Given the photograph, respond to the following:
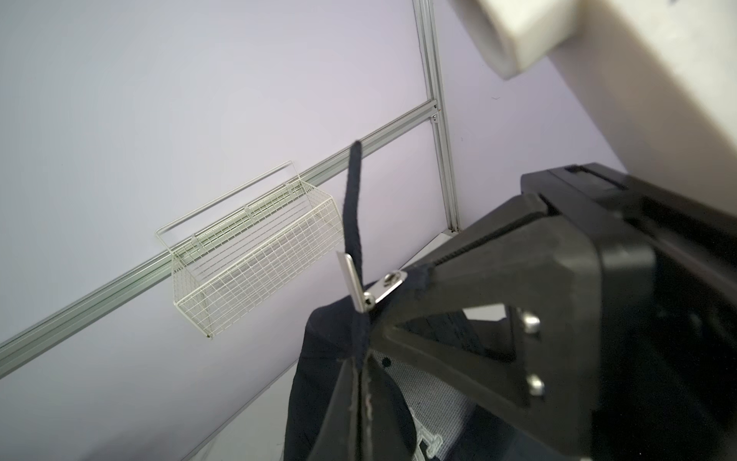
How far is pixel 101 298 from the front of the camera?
415mm

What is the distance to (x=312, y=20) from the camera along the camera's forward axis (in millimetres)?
488

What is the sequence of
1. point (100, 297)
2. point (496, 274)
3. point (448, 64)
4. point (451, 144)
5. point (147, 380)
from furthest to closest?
point (451, 144) > point (448, 64) > point (147, 380) > point (100, 297) > point (496, 274)

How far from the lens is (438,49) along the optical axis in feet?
2.12

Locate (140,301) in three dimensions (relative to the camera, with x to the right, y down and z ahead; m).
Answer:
(-0.392, 0.122, 0.456)

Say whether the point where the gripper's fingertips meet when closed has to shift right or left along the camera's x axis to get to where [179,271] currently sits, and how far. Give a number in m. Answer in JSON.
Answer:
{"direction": "left", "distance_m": 0.321}

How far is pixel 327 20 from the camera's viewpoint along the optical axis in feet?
1.65

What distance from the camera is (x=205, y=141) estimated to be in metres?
0.44

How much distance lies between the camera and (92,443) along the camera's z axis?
1.570 ft

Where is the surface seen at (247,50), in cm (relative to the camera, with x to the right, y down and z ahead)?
(-19.7, -28.4, 44.1)

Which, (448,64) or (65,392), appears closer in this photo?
(65,392)

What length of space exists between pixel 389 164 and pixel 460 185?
0.27 meters

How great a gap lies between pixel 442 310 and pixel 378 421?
36 mm

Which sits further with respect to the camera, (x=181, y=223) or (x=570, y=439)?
(x=181, y=223)

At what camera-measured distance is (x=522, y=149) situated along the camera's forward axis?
613 millimetres

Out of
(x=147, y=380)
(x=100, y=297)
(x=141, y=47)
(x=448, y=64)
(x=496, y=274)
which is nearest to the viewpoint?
(x=496, y=274)

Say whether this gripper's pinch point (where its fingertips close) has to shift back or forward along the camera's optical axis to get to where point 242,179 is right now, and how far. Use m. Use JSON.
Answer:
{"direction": "forward", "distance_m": 0.399}

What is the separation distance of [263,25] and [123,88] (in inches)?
9.20

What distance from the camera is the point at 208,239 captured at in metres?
0.48

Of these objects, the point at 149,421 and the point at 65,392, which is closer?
the point at 65,392

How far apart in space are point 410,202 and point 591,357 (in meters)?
0.73

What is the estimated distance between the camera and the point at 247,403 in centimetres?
64.7

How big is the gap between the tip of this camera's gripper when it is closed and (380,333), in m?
0.01

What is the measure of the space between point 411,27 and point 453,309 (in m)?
0.72

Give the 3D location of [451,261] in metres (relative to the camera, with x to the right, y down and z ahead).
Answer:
(0.031, 0.011, 0.090)

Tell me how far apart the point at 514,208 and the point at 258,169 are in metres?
0.50

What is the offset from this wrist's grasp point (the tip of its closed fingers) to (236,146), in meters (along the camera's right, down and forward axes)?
(-0.230, -0.189, 0.377)
